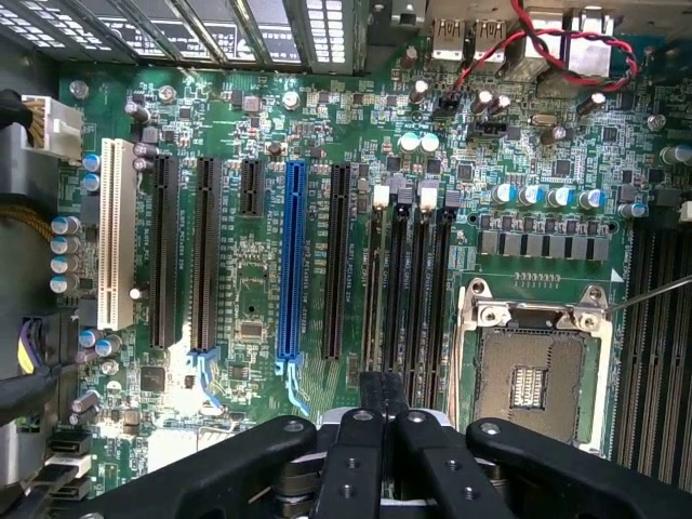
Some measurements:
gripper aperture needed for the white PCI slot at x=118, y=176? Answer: 1.4 centimeters
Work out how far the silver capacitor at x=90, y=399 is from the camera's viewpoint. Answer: 20.1 centimeters
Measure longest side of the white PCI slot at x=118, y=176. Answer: 8.3 centimeters
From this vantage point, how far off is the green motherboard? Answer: 19.7 centimeters
